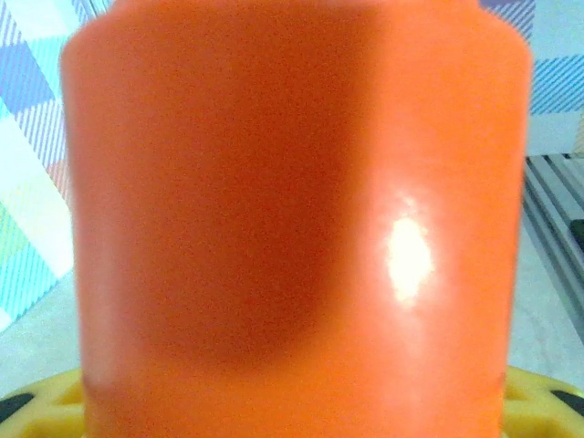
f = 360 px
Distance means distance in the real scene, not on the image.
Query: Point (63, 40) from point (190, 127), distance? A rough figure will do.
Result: Straight line: 77 centimeters.
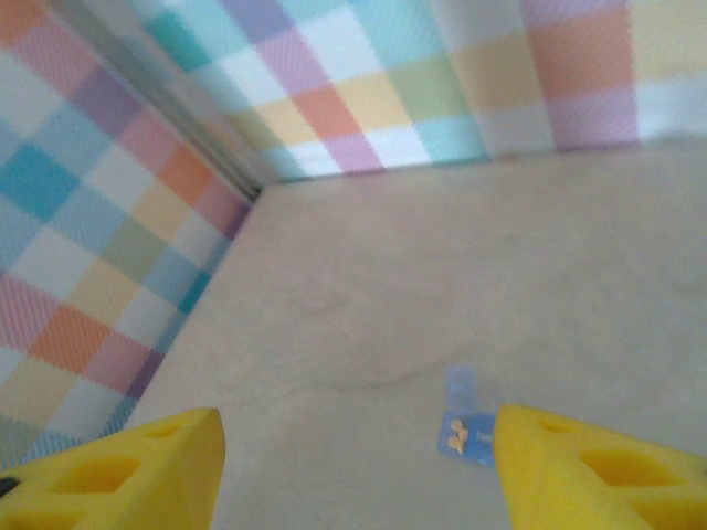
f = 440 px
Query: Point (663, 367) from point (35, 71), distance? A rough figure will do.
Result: Straight line: 85 centimeters.
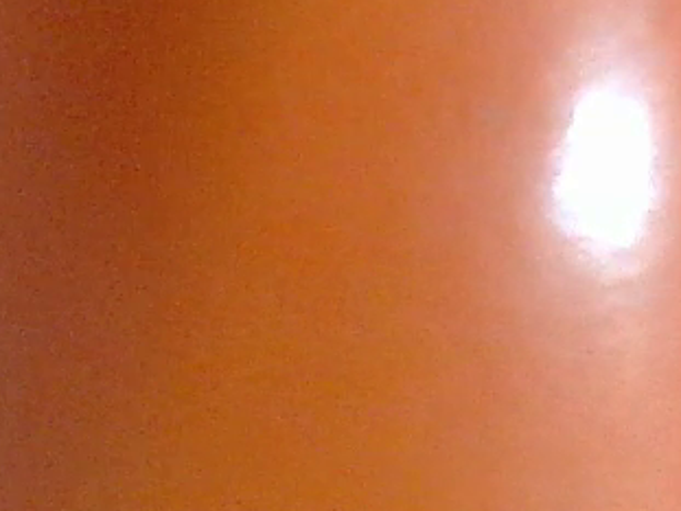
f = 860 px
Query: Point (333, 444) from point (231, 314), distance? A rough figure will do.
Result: Straight line: 1 centimeter.
